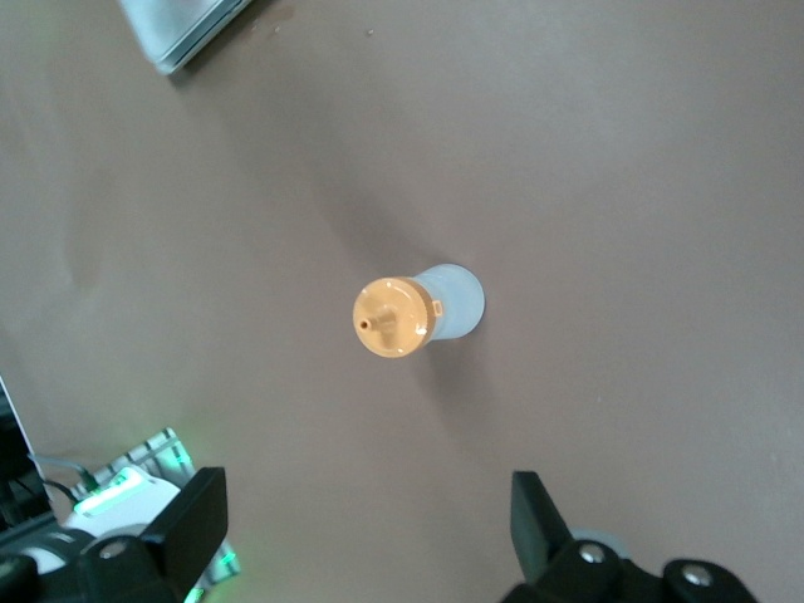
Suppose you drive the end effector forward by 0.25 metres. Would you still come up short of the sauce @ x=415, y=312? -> no
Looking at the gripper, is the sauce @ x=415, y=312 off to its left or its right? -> right
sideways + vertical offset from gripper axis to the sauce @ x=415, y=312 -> 0.019 metres to the right, then 0.037 metres up
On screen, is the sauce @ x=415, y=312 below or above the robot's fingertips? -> above
